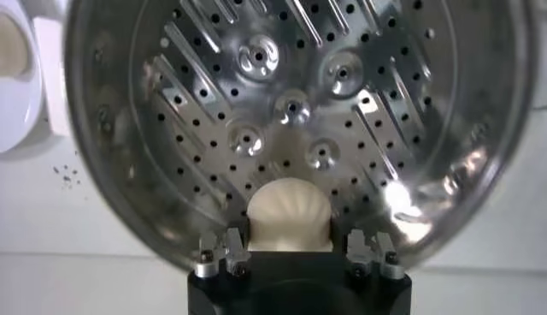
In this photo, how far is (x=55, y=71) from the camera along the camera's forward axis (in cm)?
35.7

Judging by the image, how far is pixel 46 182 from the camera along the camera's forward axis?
0.43 m

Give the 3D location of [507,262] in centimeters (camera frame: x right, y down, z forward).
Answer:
(40.8, 18.3, 49.1)

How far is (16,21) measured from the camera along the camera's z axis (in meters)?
0.33

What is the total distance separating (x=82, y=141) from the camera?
0.20 meters

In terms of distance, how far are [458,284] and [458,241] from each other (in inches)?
3.49

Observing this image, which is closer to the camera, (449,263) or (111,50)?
(111,50)

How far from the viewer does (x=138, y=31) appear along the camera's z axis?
0.784 feet

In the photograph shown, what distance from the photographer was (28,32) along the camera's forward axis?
0.34 meters

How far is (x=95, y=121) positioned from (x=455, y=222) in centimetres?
29.3

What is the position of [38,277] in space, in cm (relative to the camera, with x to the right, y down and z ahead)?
(-37.9, 18.9, 44.1)

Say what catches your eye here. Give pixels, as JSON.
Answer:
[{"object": "baozi", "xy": [290, 214]}]

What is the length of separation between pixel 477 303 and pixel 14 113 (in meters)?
0.77

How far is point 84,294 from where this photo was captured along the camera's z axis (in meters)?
0.42

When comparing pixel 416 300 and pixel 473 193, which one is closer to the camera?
pixel 473 193

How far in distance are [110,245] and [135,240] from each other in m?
0.04

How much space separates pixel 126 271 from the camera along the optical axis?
46.9cm

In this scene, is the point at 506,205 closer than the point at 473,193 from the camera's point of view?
No
